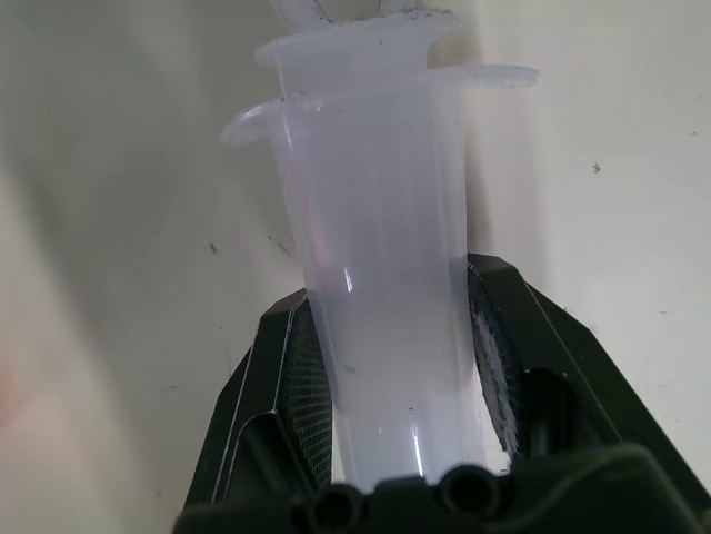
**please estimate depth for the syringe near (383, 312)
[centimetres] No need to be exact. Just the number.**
8

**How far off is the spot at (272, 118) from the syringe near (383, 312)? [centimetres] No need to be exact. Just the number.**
4

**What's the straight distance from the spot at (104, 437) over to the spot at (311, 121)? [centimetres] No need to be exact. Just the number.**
13

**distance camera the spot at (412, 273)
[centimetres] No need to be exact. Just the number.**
8

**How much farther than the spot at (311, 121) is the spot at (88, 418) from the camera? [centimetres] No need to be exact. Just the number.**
7

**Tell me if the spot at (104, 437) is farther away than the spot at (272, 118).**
yep

